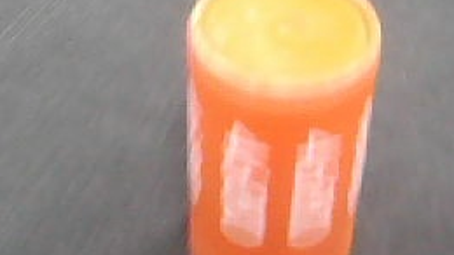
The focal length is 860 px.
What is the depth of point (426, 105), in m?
0.268
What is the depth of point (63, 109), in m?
0.316
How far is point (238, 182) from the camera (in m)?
0.236
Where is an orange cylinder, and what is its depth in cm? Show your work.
Position in the image: (283, 37)
Edges: (189, 142), (365, 142)
Size in pixels = 365 - 189 = 176 px
Real size ≈ 5.0 cm
Distance = focal length · real size / size in pixels = 860 · 5.0 / 176 = 24.4 cm
